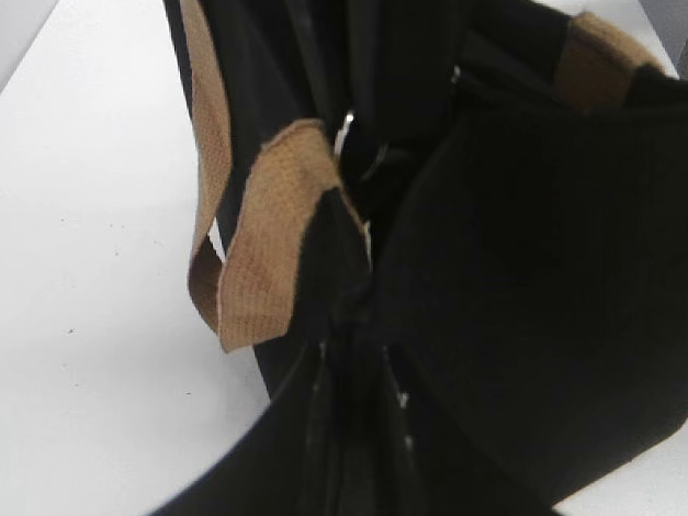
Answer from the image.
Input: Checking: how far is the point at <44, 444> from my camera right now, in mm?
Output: The point at <44, 444> sits about 284 mm away.
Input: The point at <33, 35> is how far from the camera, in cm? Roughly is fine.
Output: Maybe 57 cm.
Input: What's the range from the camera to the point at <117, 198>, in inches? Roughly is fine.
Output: About 15 in.
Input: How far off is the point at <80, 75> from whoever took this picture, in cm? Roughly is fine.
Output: About 50 cm from the camera.
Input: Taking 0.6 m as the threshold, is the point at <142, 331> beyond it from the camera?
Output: no
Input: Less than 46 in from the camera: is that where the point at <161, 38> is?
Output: yes
